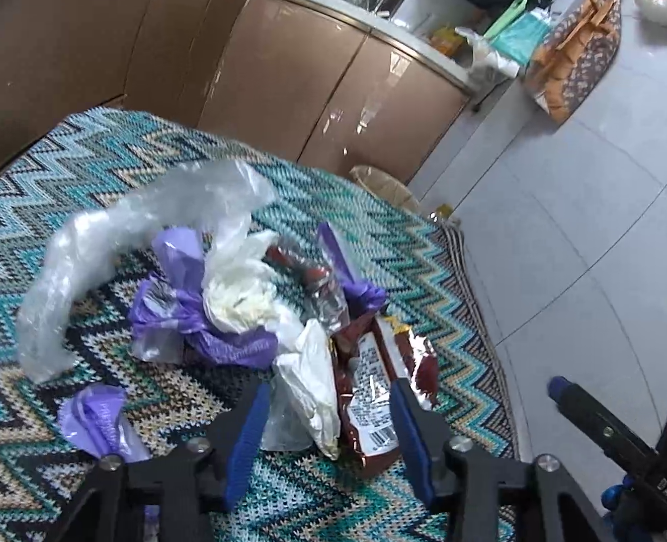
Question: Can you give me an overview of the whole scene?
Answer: Crumpled purple, white, clear and dark red wrappers lie on a fabric with a teal, black and cream zigzag pattern, with two gripper fingers in front of them. Behind are brown panels that look like cardboard, and pale floor tiles are on the right. More bags and packaging sit near the top right.

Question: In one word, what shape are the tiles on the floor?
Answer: Rectangular

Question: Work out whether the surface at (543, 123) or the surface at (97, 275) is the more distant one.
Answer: the surface at (543, 123)

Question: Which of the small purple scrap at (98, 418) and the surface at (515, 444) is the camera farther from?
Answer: the surface at (515, 444)

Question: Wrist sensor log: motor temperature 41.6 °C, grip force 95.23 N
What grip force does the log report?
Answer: 95.23 N

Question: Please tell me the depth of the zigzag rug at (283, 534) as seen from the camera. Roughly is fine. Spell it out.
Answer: twelve centimetres

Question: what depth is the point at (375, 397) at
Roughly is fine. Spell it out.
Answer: eighteen centimetres

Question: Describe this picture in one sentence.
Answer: A black and blue two-fingered gripper reaches toward a pile of crumpled plastic wrappers on a zigzag-patterned fabric.

